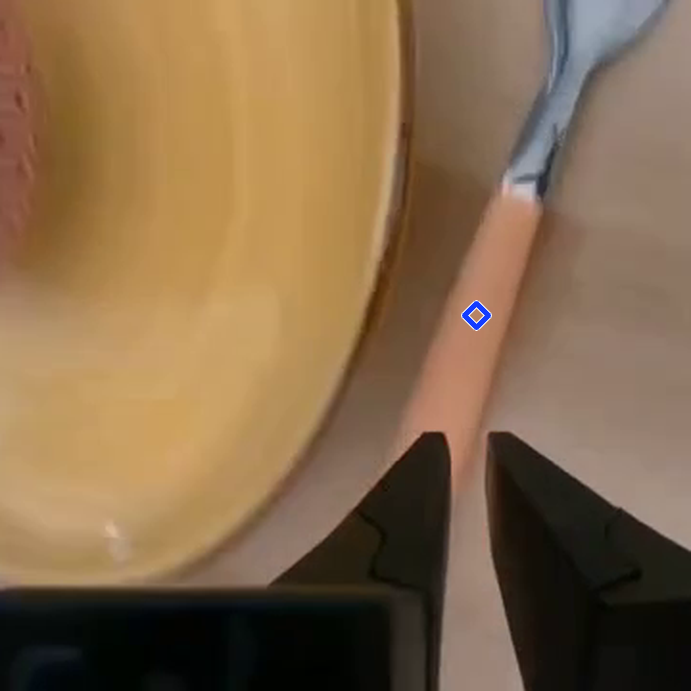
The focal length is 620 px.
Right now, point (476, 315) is 1.4 in from the gripper tips.
